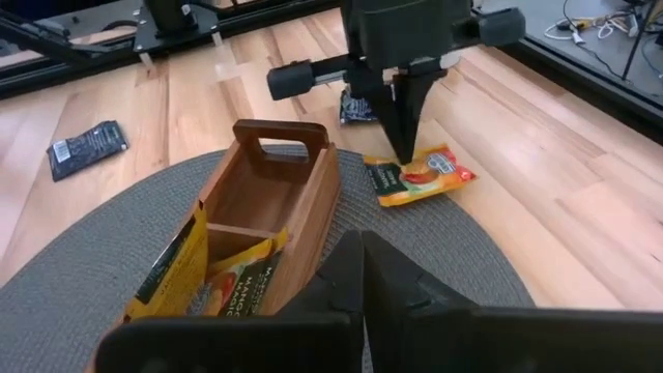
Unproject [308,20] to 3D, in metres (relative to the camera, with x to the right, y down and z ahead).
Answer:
(-0.032, -0.262, 0.521)

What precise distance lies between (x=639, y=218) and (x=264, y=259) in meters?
0.246

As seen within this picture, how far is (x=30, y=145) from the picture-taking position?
384 mm

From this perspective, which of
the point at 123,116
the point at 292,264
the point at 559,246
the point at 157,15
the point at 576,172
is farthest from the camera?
the point at 157,15

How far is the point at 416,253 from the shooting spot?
0.224m

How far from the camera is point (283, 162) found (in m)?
0.257

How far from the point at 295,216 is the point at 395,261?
0.398ft

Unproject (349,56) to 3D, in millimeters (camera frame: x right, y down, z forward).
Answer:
(15, -98, 250)

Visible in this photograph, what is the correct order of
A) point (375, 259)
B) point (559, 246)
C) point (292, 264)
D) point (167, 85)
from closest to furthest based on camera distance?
point (375, 259), point (292, 264), point (559, 246), point (167, 85)

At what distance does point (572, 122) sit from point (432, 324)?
32.0 cm

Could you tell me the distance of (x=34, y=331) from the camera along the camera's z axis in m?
0.224

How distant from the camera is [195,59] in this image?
0.480m

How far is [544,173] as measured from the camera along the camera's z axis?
25.8 centimetres

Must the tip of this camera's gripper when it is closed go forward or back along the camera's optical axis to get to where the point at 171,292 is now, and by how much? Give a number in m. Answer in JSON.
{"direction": "forward", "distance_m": 0.049}

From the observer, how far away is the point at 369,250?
0.291 ft

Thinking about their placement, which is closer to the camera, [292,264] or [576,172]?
[292,264]

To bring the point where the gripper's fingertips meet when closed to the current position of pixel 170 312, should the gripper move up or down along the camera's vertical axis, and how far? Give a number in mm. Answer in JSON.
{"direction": "down", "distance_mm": 41}

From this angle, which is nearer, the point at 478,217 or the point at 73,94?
the point at 478,217

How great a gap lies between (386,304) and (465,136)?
0.261 metres

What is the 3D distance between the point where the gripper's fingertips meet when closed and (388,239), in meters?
0.131

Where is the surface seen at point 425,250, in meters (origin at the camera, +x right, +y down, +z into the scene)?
(0.065, 0.041, 0.225)

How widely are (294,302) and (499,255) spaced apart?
19.3cm

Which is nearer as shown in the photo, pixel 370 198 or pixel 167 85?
pixel 370 198

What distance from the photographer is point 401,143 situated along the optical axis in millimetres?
271

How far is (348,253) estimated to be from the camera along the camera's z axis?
0.086 meters

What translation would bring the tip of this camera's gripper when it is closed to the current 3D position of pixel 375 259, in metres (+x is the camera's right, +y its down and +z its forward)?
(0.001, -0.001, -0.026)

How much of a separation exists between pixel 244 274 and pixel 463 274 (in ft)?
0.438
